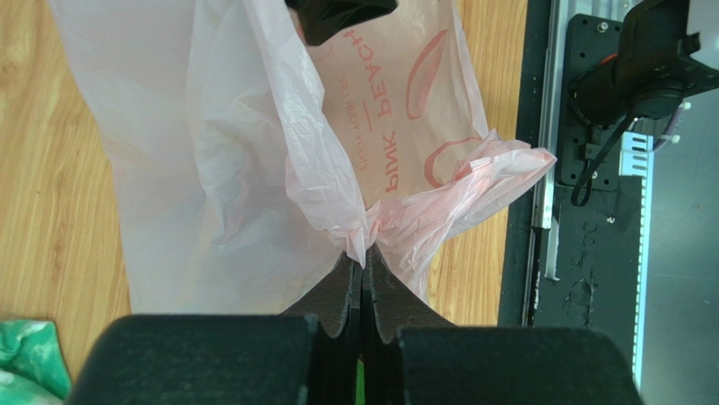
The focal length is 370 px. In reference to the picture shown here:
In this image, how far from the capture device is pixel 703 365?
40.2cm

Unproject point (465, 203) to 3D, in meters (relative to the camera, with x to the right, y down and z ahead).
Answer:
(0.040, -0.001, 0.145)

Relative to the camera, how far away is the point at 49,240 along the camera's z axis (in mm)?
341

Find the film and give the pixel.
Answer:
(253, 126)

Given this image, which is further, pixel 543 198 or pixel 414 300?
pixel 543 198

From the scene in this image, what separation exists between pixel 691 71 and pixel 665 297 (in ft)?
0.845

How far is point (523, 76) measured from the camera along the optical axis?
414mm

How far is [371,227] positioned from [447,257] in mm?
260

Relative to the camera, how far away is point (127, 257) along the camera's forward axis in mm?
337

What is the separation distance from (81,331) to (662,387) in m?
0.600

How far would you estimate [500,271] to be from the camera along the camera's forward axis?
388 mm

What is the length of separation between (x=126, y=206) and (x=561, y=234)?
0.445m

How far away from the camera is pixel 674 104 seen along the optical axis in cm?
29.8

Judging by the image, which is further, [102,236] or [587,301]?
[587,301]

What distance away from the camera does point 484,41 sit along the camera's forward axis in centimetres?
40.8

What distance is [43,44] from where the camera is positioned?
0.354m

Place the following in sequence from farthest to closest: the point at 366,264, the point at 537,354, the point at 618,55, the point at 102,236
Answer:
1. the point at 102,236
2. the point at 618,55
3. the point at 366,264
4. the point at 537,354

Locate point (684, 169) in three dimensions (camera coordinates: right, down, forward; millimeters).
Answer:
(372, -43, 420)
